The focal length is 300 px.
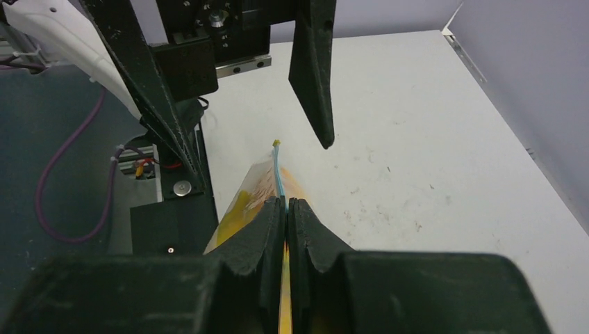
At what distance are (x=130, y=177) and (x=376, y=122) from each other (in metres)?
0.505

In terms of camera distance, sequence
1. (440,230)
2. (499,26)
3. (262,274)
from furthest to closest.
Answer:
(499,26) → (440,230) → (262,274)

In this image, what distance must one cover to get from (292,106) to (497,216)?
0.471 metres

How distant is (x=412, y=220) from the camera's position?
22.18 inches

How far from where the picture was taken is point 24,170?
50.8 cm

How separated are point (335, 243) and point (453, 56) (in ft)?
3.002

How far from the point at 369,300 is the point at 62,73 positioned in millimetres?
784

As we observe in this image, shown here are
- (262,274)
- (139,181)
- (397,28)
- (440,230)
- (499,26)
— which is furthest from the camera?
(397,28)

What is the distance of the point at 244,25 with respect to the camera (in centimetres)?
19.7

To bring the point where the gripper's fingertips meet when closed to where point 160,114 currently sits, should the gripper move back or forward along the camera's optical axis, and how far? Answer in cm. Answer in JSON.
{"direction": "forward", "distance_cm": 2.5}

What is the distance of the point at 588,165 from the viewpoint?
616mm

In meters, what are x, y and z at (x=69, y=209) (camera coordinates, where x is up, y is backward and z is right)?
(-0.070, -0.486, -0.364)

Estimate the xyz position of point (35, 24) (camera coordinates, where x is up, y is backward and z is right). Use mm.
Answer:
(180, -376, -325)

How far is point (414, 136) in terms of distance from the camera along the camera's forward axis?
664mm

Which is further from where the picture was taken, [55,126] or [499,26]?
[499,26]

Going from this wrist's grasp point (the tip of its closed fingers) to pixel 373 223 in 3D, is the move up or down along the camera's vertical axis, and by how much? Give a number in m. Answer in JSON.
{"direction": "down", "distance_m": 0.086}

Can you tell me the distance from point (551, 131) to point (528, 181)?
0.134m

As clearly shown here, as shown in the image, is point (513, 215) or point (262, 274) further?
point (513, 215)

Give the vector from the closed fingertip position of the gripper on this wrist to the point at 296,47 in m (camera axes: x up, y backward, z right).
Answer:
(0.104, -0.067, 0.006)

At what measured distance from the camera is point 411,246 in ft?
1.765

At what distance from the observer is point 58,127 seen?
55.4cm

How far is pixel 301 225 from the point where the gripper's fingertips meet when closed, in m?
0.046

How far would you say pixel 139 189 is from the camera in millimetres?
518

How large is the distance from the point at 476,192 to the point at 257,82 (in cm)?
52.0

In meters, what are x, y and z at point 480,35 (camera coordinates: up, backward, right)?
(0.352, -0.800, 0.504)

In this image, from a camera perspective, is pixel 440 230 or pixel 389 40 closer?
pixel 440 230

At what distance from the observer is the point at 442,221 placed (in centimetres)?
57.1
